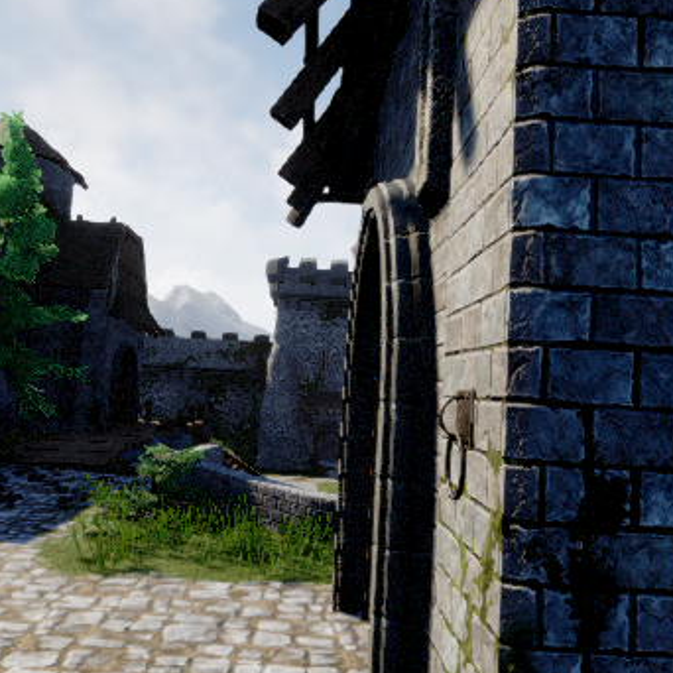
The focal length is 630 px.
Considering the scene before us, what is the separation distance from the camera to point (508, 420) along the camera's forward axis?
204 cm

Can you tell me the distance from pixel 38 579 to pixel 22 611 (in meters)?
0.99

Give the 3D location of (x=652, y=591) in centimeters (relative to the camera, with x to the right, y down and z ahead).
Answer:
(97, 79, 199)

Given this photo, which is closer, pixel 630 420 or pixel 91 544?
pixel 630 420

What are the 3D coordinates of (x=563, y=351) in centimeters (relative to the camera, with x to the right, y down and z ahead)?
(72, 5, 203)

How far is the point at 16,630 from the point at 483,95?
5828mm

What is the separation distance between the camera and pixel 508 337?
207 centimetres

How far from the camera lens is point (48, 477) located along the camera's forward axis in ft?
45.2

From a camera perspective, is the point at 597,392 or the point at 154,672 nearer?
the point at 597,392

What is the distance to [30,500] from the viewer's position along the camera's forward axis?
445 inches

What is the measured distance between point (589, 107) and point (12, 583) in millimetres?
7282

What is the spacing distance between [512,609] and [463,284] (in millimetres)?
1285

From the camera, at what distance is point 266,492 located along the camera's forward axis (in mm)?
10687

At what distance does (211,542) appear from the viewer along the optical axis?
29.9ft

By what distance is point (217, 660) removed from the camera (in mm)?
5261

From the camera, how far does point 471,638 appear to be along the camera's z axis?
2.29 meters

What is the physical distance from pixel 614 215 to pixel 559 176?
0.22 m

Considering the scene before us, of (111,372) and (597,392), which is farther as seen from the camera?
(111,372)

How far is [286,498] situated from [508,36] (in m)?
8.98

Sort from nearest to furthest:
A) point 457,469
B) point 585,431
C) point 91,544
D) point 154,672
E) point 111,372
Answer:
1. point 585,431
2. point 457,469
3. point 154,672
4. point 91,544
5. point 111,372

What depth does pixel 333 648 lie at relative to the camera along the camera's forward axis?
566 cm

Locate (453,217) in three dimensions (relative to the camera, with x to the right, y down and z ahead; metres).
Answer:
(0.54, -0.56, 2.96)

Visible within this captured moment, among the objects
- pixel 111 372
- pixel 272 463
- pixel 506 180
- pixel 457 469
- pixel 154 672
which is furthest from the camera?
pixel 272 463
